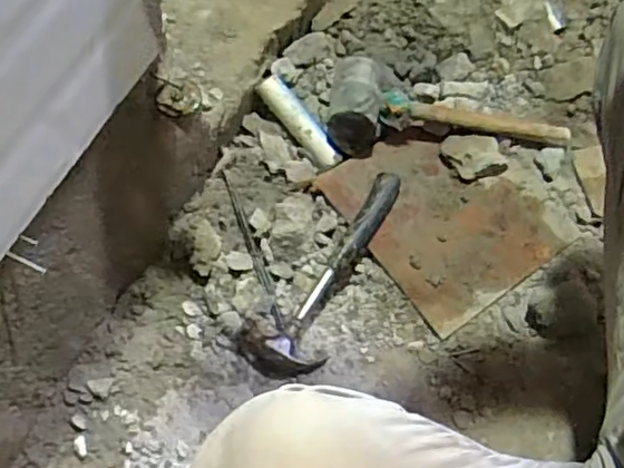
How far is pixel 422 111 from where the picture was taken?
0.817 metres

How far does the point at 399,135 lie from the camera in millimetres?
839

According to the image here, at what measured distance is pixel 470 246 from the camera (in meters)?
0.775

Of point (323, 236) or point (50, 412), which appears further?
point (323, 236)

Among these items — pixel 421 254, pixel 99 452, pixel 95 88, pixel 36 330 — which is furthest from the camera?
pixel 421 254

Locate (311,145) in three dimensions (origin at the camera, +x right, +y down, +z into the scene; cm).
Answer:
(-0.1, -11.2, 81.9)

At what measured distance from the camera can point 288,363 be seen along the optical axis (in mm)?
680

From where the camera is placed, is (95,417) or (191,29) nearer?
(95,417)

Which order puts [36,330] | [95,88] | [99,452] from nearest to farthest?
[95,88]
[36,330]
[99,452]

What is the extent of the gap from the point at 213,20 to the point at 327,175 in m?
0.244

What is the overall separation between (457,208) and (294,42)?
300mm

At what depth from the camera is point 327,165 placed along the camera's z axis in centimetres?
82.2

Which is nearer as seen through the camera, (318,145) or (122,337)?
(122,337)

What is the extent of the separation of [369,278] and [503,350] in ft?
0.557

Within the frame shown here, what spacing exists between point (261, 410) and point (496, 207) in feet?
1.907

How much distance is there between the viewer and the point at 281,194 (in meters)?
0.794

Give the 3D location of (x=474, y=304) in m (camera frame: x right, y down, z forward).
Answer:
(0.186, 0.081, 0.743)

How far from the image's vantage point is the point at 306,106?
838 millimetres

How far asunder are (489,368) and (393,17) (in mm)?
499

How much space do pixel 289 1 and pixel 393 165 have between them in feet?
0.826

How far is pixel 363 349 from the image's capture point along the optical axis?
0.715 m

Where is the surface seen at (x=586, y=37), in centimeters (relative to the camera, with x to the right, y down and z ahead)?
(38.0, -27.2, 89.7)

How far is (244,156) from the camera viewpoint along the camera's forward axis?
80.0 cm
